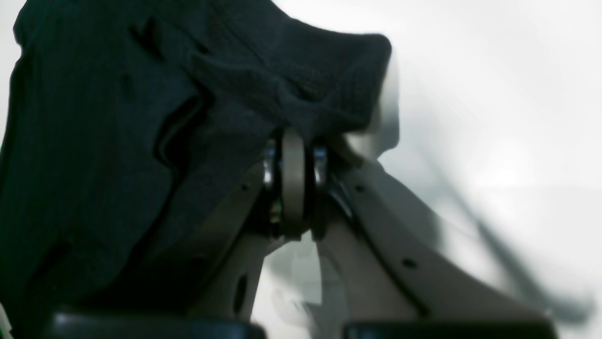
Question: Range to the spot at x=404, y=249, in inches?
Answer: Estimated at 2.4 inches.

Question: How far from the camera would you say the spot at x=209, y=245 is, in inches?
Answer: Roughly 2.5 inches from the viewpoint.

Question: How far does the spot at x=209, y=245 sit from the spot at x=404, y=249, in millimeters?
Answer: About 47 millimeters.

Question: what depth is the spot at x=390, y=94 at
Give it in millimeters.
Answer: About 133 millimeters from the camera.

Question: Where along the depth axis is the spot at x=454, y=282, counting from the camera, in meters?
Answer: Maybe 0.053 meters.

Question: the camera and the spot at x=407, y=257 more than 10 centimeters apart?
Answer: no

